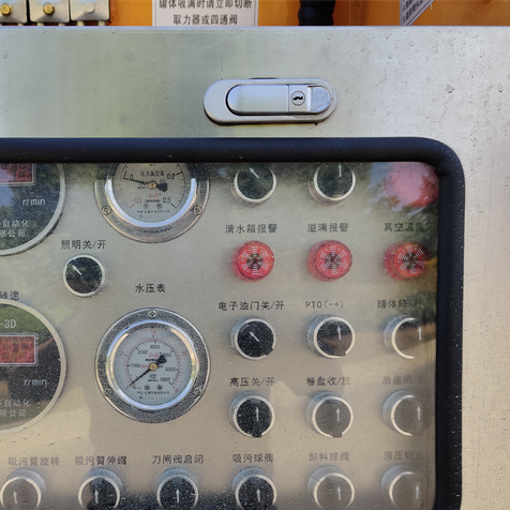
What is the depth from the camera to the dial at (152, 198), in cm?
47.7
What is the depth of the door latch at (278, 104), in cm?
42.6
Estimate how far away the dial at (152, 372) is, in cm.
48.1
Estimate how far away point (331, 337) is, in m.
0.46
